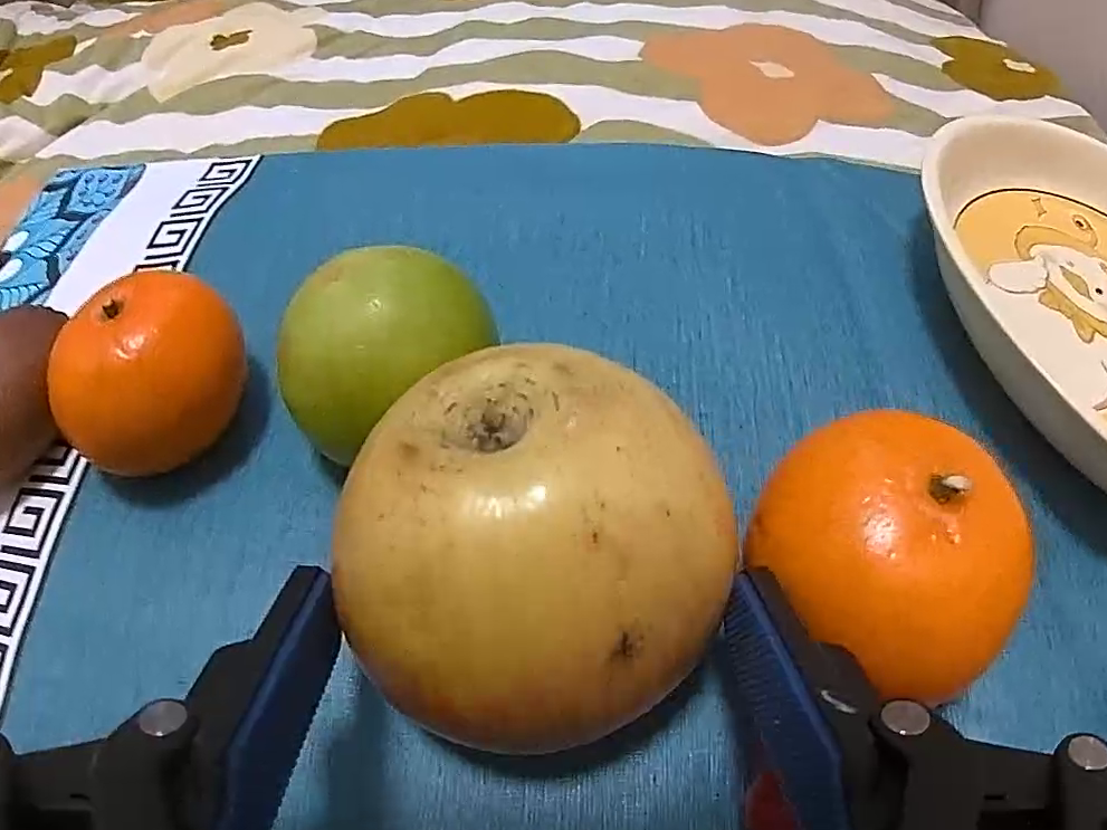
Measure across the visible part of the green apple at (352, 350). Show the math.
Actual span ≈ 4.8 cm
Endpoints: (286, 405), (454, 267)
Apparent span = √((454 − 286)² + (405 − 267)²) = 217 px
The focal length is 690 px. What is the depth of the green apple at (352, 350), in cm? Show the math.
Depth = focal length × actual span ÷ apparent span = 690 × 4.8 ÷ 217 = 15.3 cm
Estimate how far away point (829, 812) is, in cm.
6.3
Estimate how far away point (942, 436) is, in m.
0.112
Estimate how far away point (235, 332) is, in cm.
16.5
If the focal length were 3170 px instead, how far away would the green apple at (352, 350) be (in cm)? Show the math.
Depth = focal length × actual span ÷ apparent span = 3170 × 4.8 ÷ 217 = 70.1 cm
